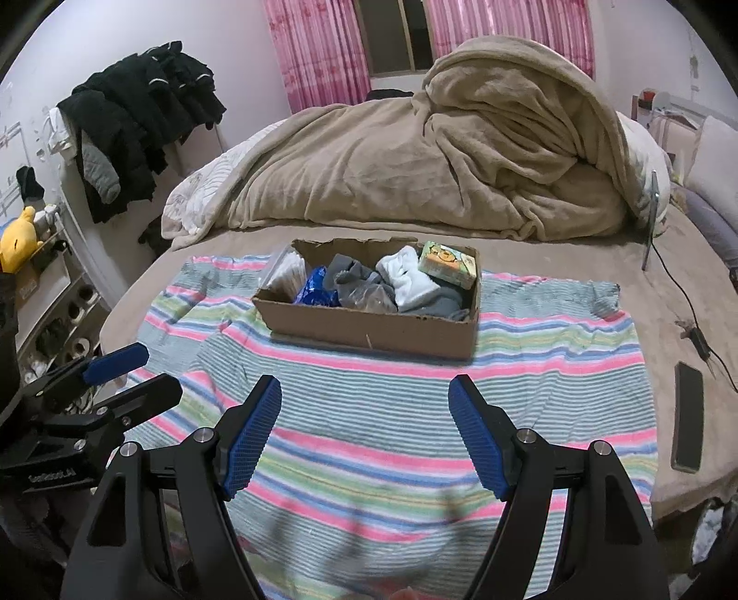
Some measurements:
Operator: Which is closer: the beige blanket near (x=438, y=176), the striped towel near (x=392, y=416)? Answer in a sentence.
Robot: It's the striped towel.
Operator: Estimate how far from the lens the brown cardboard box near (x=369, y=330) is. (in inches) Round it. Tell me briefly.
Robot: 12 in.
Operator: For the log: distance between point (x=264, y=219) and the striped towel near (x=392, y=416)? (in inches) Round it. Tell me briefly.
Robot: Around 22 in, point to point.
